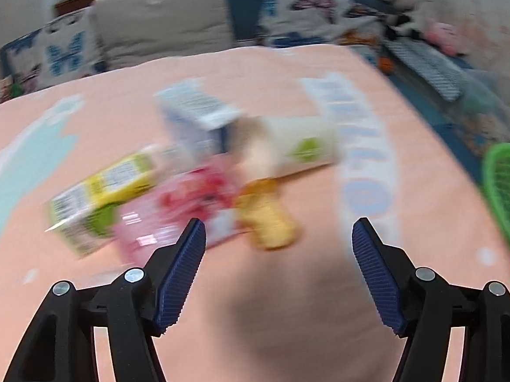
If this photo were flipped horizontally, left to right, would the white paper cup be on the left or right side of the pink biscuit packet located at (152,222)?

left

If something is placed just left of the pink biscuit packet located at (152,222) in the picture, is it on the side of the pink biscuit packet located at (152,222) that faces the white paper cup?

no

After mirroring the image top-to-bottom, which would appear higher, the pink biscuit packet located at (152,222) or the white paper cup?

the pink biscuit packet

